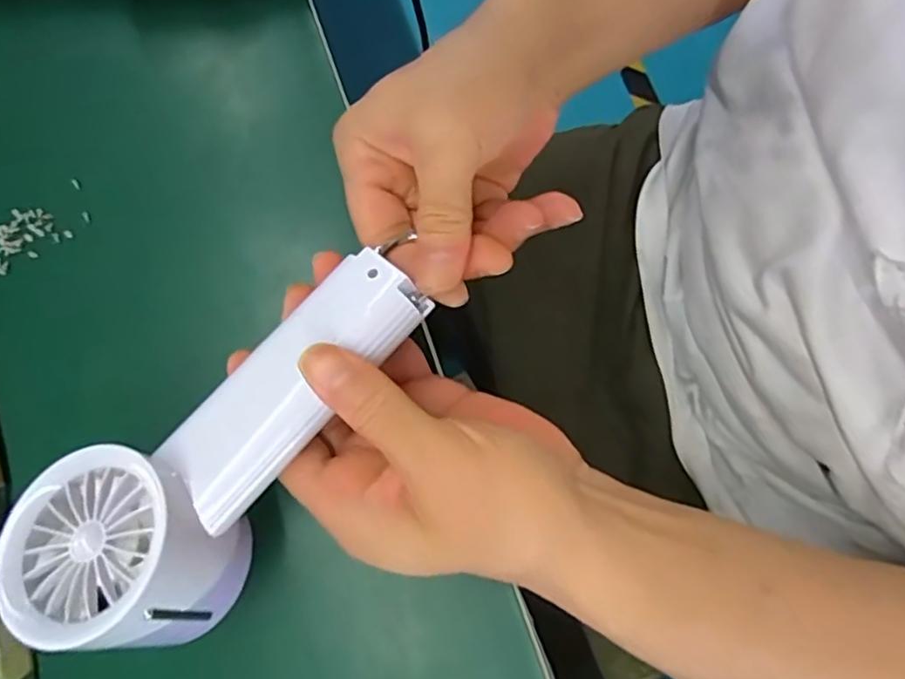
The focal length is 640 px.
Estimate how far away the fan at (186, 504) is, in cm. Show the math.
Opposite edges: (0, 611), (434, 303)
Physical size ≈ 19.8 cm
Apparent size = √((434 − 0)² + (611 − 303)²) = 532 px
Distance from the camera = focal length × physical size ÷ apparent size = 640 × 19.8 ÷ 532 = 23.8 cm
